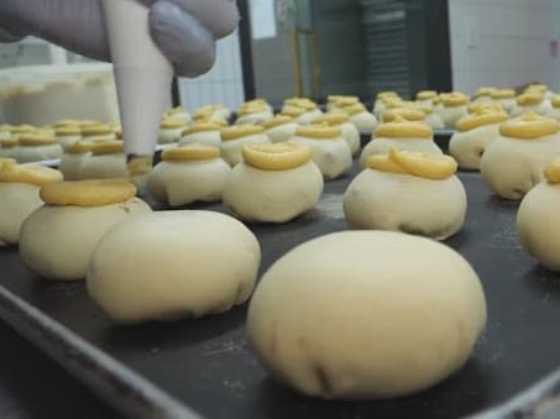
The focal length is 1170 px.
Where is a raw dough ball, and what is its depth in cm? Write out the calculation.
Position in the image: (366, 315)
Edge pixels: (247, 325), (485, 303)
Size in pixels = √((485 − 247)² + (325 − 303)²) = 239 px
Actual size ≈ 6.9 cm
Depth = focal length × actual size ÷ size in pixels = 1170 × 6.9 ÷ 239 = 33.8 cm
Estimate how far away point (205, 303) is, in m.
0.375
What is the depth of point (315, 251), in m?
0.344
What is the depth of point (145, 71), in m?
0.388
